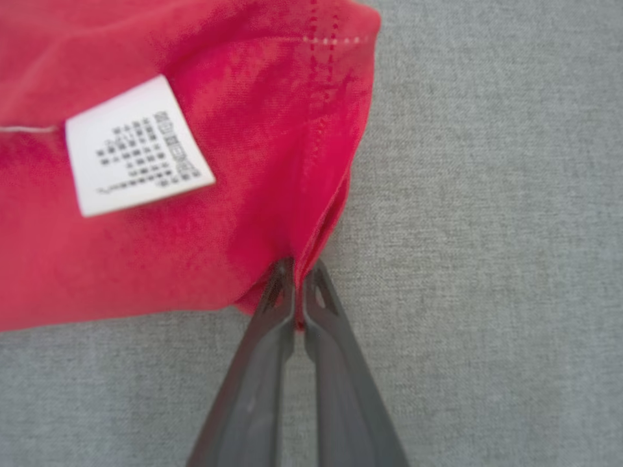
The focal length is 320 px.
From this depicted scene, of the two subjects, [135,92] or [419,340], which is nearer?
[135,92]

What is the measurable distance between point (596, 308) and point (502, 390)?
1.66 inches

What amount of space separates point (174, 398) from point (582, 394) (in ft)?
0.423

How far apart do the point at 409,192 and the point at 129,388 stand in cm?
10.5

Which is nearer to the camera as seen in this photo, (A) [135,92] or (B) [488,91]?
(A) [135,92]

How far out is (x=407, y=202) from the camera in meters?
0.104

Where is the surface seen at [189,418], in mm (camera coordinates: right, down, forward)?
(-37, 55, 95)

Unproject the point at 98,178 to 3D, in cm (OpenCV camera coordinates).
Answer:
(-4.3, -1.1, 6.3)

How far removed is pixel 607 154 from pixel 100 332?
181 millimetres

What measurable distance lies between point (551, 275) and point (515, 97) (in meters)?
0.064

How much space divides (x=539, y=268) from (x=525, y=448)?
5.8 cm

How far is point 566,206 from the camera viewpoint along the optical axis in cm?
10.8

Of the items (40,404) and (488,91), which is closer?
(40,404)

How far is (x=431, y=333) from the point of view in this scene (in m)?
0.100

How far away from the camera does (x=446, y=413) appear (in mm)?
99

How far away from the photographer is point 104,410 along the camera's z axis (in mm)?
93

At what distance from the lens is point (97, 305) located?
90 mm

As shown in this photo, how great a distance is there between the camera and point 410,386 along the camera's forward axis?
99mm

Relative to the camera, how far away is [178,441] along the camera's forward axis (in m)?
0.094

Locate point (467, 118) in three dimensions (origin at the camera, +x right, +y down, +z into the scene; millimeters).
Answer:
(54, -40, 111)

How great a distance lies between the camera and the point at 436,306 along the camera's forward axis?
10.1cm
